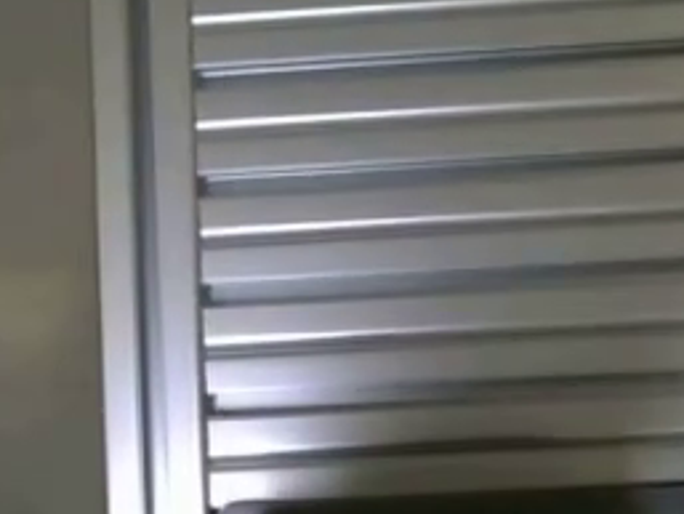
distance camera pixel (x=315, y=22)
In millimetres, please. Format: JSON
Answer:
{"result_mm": 400}
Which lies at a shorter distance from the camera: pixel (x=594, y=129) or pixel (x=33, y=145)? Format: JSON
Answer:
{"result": "pixel (x=594, y=129)"}
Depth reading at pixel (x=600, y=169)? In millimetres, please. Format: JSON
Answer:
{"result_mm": 383}
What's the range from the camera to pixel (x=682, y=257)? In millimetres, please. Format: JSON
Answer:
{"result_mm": 376}
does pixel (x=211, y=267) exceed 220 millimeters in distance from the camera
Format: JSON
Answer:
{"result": true}
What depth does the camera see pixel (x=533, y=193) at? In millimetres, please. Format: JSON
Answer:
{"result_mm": 383}
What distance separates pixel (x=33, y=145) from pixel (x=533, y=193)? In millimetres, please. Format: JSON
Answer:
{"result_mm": 1005}
